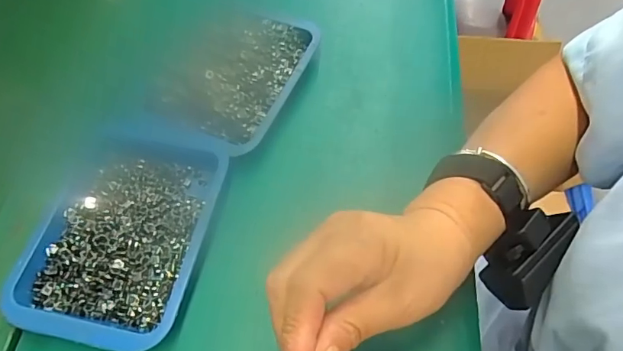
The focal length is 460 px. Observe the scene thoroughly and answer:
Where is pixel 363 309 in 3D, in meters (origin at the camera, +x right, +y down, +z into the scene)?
(0.024, 0.062, 0.217)

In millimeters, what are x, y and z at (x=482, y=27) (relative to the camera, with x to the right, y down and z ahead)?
(588, -508, 1585)

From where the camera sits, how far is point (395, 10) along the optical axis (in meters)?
0.477

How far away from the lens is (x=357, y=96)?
41.0cm

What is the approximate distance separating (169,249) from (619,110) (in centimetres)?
30.1

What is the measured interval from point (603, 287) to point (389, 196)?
0.523 ft

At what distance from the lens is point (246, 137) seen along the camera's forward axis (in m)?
0.363

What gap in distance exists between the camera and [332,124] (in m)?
0.388

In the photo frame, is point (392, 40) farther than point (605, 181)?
Yes

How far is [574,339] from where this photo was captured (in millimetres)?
254

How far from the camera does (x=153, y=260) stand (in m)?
0.325

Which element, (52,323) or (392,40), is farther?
(392,40)

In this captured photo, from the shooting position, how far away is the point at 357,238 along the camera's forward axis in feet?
0.695

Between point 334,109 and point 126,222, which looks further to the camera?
point 334,109

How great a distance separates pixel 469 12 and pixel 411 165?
1361 mm

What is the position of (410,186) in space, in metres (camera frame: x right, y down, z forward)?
(0.079, 0.008, 0.368)

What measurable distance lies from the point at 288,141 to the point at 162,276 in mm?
139

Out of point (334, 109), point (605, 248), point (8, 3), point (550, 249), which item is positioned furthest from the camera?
point (8, 3)

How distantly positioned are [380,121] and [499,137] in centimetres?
10.6

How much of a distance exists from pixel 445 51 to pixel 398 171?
0.513ft

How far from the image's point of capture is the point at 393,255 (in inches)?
8.57

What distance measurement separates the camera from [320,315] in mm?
202

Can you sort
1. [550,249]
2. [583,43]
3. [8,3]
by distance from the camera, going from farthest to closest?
[8,3]
[583,43]
[550,249]
